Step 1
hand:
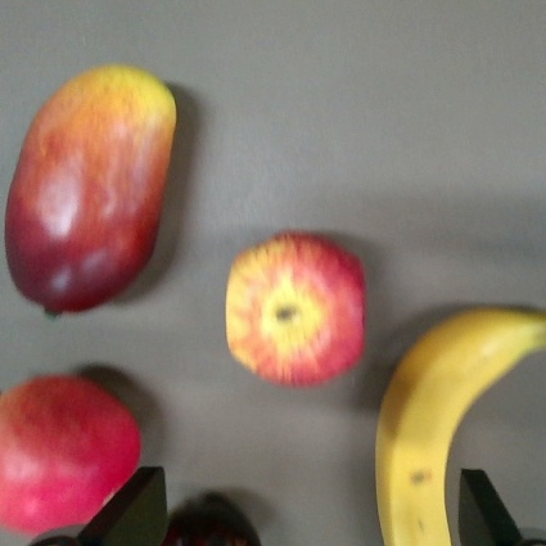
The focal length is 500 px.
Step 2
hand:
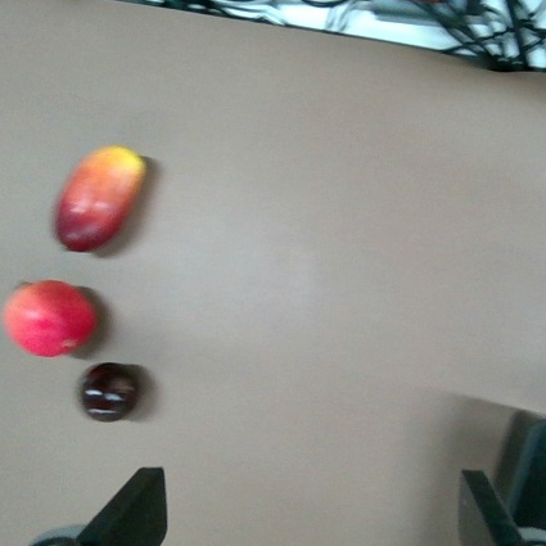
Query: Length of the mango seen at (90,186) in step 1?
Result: At full length, the mango seen at (90,186) in step 1 measures close to 4.5 in.
